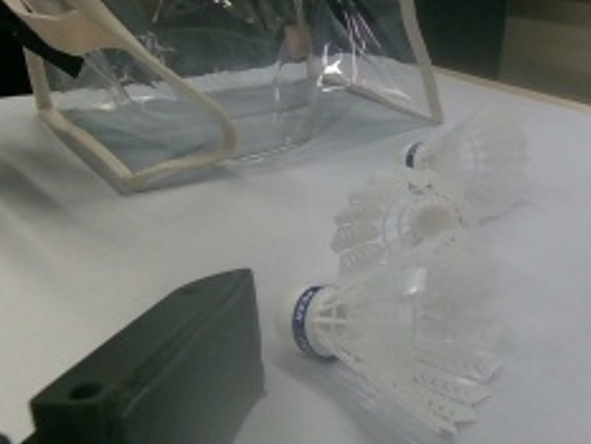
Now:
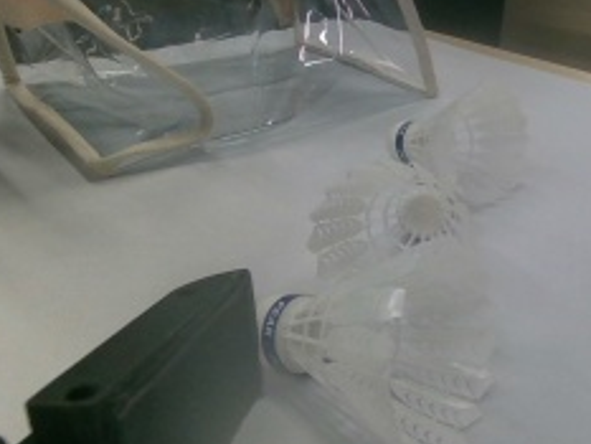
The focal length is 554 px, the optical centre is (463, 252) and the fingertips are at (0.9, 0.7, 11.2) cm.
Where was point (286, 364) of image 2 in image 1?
[313, 346]
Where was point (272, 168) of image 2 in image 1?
[290, 185]
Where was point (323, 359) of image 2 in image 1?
[350, 335]
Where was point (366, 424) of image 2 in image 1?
[386, 400]
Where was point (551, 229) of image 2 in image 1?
[552, 240]
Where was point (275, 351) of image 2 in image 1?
[304, 334]
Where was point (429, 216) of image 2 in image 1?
[440, 225]
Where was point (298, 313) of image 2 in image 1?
[326, 300]
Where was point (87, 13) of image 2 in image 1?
[133, 41]
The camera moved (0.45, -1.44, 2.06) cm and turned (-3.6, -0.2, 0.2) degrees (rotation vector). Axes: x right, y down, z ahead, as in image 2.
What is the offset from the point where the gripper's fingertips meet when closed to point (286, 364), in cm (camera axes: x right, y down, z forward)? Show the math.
Match in image 1: (313, 346)
Lens distortion: small
With the camera's turn undone = (313, 346) rotated by (3.6, 0.2, -0.2) degrees = (317, 311)
Disparity in y = 311 - 364 = -53 px
Pixels from centre = 311 - 252 = 59 px
Depth = (focal length * move down - pixels from centre * move ahead) / disparity = (554 * (-1.44) - 59 * 2.06) / (-53) = (-797.76 - 121.54) / (-53) = -919.3 / (-53) = 17.3 cm
Right of the camera = (x - centre x) * depth / focal length = (286 - 463) * 17.3 / 554 = -5.5 cm
Down from the camera = (y - centre y) * depth / focal length = (364 - 252) * 17.3 / 554 = 3.5 cm
Offset = (right, down, depth) - fingertips = (-5.5, 3.5, 17.3) - (0.9, 0.7, 11.2) = (-6.4, 2.8, 6.1) cm
Would closing now pinch that exact spot? no
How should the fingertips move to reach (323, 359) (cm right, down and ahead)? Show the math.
Match in image 1: (350, 335)
Lens distortion: small
With the camera's turn undone = (350, 335) rotated by (3.6, 0.2, -0.2) degrees = (353, 300)
Disparity in y = 300 - 359 = -59 px
Pixels from centre = 300 - 252 = 48 px
Depth = (focal length * move down - pixels from centre * move ahead) / disparity = (554 * (-1.44) - 48 * 2.06) / (-59) = (-797.76 - 98.88) / (-59) = -896.64 / (-59) = 15.2 cm
Right of the camera = (x - centre x) * depth / focal length = (323 - 463) * 15.2 / 554 = -3.8 cm
Down from the camera = (y - centre y) * depth / focal length = (359 - 252) * 15.2 / 554 = 2.9 cm
Offset = (right, down, depth) - fingertips = (-3.8, 2.9, 15.2) - (0.9, 0.7, 11.2) = (-4.7, 2.2, 4.0) cm
Would closing now pinch that exact spot? no
